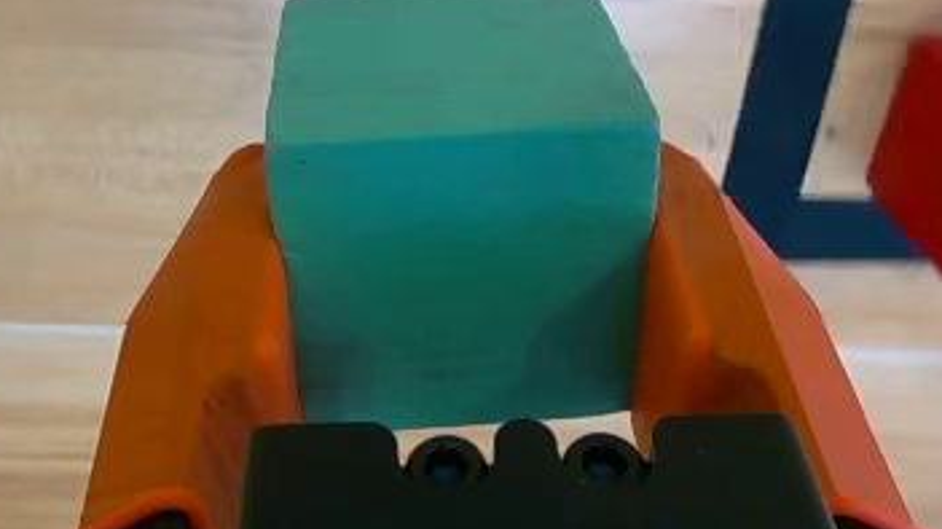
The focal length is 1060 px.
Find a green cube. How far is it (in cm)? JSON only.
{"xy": [460, 130], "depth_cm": 10.8}
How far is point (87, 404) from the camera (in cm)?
28.2
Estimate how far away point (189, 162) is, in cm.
24.8
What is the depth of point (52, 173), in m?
0.248
